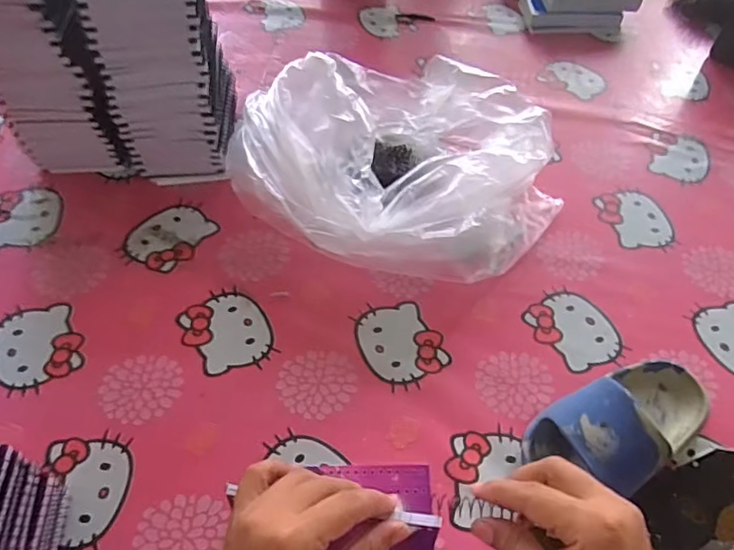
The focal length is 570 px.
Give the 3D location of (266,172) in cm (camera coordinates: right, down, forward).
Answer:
(-10.0, -10.2, 57.0)

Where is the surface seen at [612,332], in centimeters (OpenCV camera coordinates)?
(22.9, 5.4, 52.1)

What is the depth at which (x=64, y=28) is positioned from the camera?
502 millimetres

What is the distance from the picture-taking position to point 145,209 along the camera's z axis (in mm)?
595

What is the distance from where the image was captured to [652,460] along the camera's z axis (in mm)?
407

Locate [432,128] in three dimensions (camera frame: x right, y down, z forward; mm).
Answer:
(67, -150, 579)

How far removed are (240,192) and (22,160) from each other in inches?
9.60

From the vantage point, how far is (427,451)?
0.454 metres

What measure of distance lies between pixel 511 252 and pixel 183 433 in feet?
1.134

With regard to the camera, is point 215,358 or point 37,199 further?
point 37,199

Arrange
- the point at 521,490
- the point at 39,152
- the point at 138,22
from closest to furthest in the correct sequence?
1. the point at 521,490
2. the point at 138,22
3. the point at 39,152

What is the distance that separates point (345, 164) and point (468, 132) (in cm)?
16.2

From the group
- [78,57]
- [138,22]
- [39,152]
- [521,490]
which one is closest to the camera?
[521,490]

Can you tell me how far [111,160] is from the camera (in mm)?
622

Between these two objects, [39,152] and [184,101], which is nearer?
[184,101]

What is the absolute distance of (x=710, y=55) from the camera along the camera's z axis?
0.774 meters

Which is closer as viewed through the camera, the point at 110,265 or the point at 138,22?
the point at 138,22

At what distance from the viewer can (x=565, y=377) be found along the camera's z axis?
1.629ft

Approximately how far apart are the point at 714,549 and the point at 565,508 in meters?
0.215

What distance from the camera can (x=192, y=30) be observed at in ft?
1.600

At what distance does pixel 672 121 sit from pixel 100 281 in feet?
2.242

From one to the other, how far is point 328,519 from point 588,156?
1.721ft

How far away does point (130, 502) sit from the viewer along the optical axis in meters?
0.438
